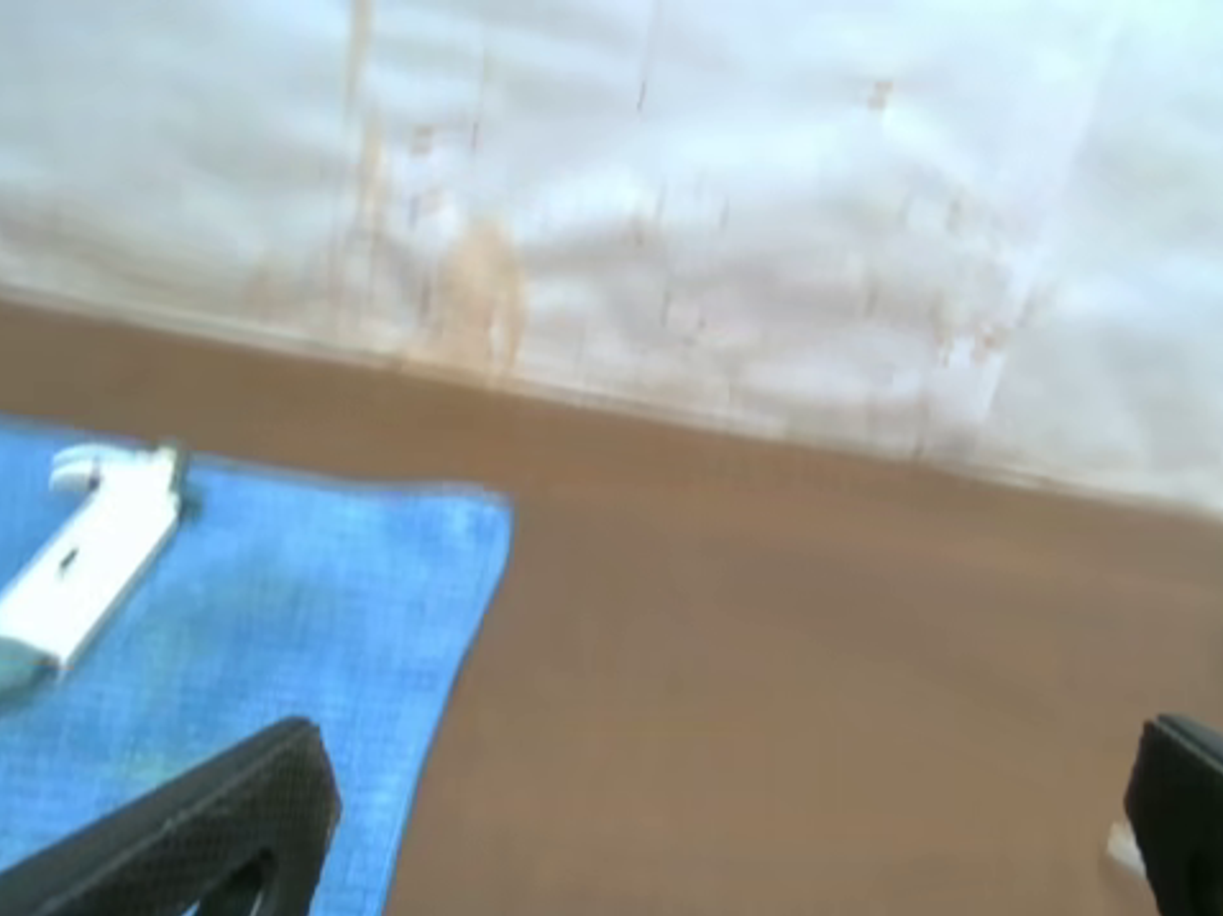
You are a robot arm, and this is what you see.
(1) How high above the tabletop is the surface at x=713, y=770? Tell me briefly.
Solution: It's 0.0 centimetres up.
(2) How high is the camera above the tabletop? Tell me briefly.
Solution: It's 25.8 centimetres up.
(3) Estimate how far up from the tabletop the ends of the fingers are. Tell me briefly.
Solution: The drop is 18.4 centimetres.
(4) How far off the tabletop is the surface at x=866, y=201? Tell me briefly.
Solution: It's 18.3 centimetres up.
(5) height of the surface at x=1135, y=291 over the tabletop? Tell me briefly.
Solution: It's 16.2 centimetres up.
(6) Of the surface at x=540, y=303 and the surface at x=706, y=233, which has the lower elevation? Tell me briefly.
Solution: It's the surface at x=540, y=303.
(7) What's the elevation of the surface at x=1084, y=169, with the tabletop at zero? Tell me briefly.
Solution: Its height is 23.4 centimetres.
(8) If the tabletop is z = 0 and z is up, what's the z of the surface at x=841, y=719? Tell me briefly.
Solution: Its height is 0.0 centimetres.
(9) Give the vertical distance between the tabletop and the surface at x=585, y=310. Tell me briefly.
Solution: It's 6.8 centimetres up.
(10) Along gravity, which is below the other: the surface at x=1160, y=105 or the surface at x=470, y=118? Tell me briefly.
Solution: It's the surface at x=470, y=118.
